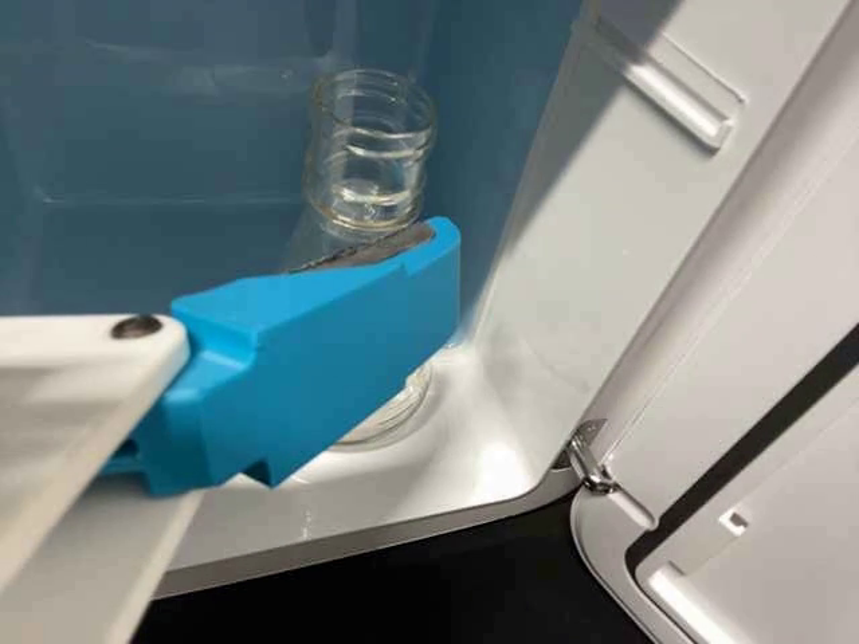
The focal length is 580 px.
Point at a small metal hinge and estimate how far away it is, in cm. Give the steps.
Pixel: (595, 476)
Endpoints: (583, 423), (597, 492)
Size in the image = √((597 − 583)² + (492 − 423)²) = 70 px
True size ≈ 2.6 cm
Distance from the camera = focal length × true size / size in the image = 580 × 2.6 / 70 = 21.5 cm
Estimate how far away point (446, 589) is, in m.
0.232
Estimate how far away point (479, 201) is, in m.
0.257
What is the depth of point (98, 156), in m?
0.287
